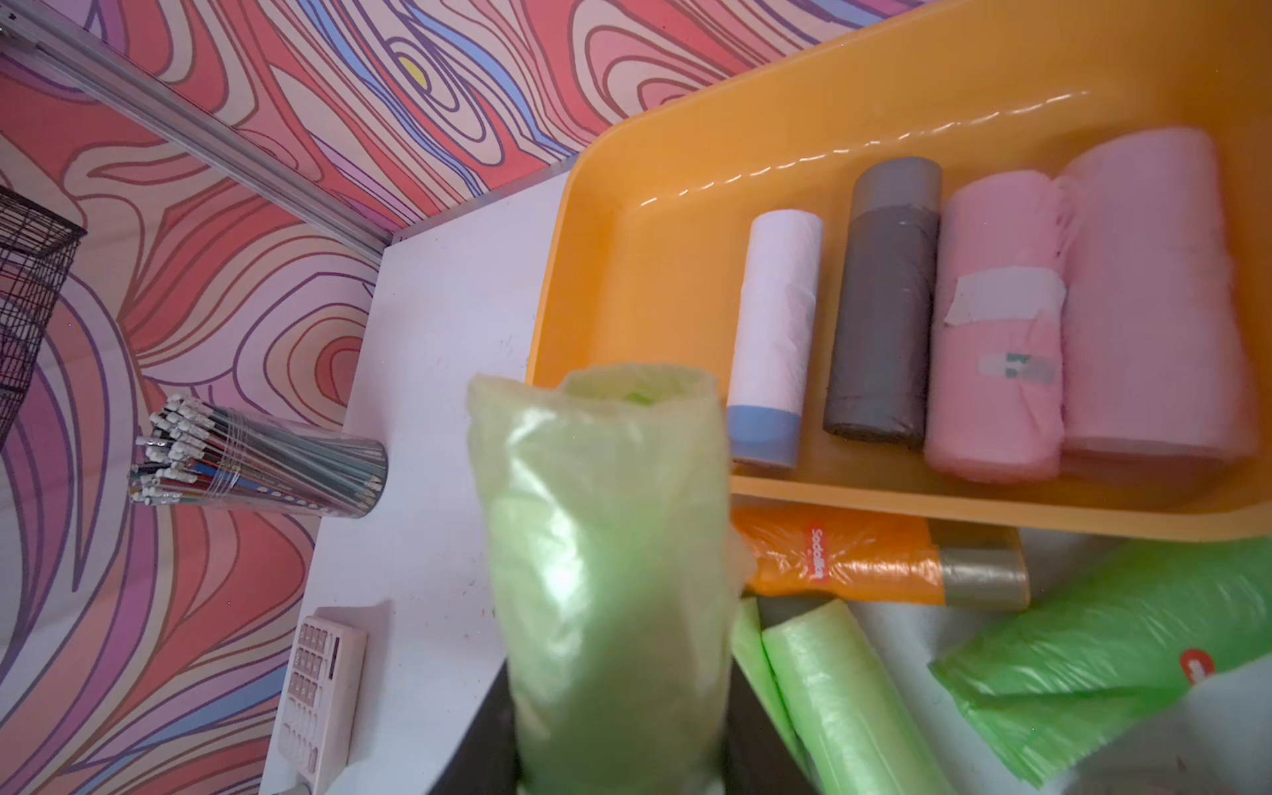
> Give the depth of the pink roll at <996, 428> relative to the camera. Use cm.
The distance between the lens and the pink roll at <996, 428> is 19.8 cm.
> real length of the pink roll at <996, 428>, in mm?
The span of the pink roll at <996, 428> along its longest direction is 141 mm.
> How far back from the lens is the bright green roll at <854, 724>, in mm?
Measured from the camera, the bright green roll at <854, 724> is 199 mm away.
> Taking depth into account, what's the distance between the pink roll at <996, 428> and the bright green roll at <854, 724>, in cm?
The distance of the pink roll at <996, 428> from the bright green roll at <854, 724> is about 13.8 cm.
